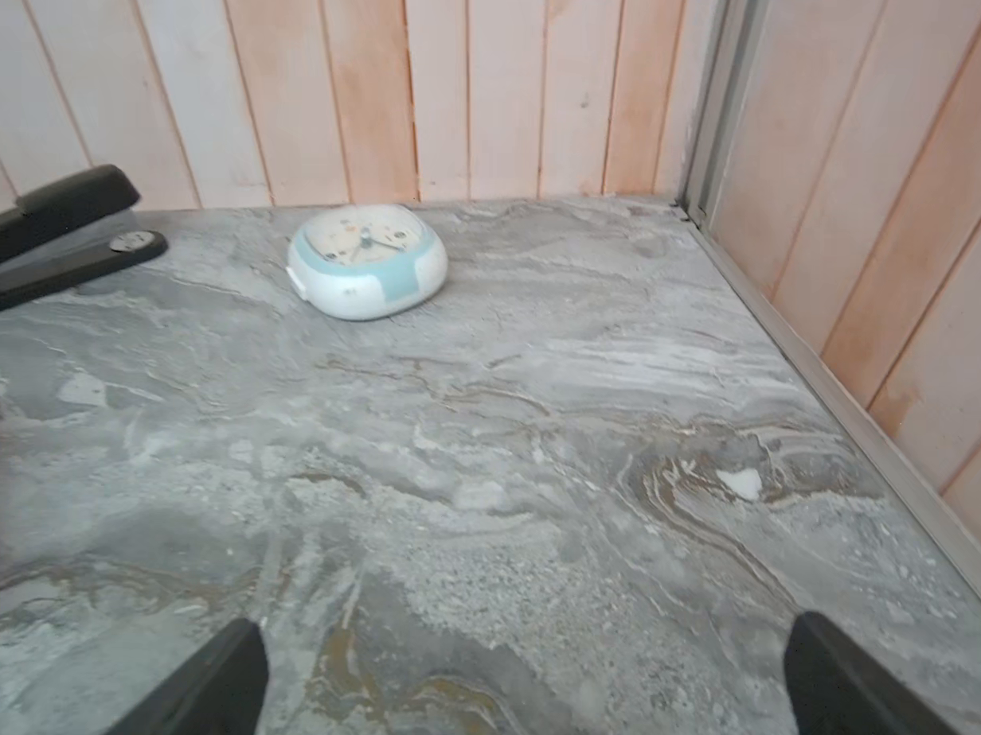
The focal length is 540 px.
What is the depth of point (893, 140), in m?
0.344
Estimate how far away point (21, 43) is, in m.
0.407
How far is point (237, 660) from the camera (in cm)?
8.5
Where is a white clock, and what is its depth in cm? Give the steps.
Position in the image: (367, 262)
Edge pixels: (290, 280), (441, 243)
Apparent span = sqrt((441 - 290)**2 + (280 - 243)**2) = 155 px
Actual span ~ 10.0 cm
Depth = focal length * actual span / apparent span = 540 * 10.0 / 155 = 34.8 cm
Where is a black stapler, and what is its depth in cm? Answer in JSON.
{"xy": [17, 244], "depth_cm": 34.8}
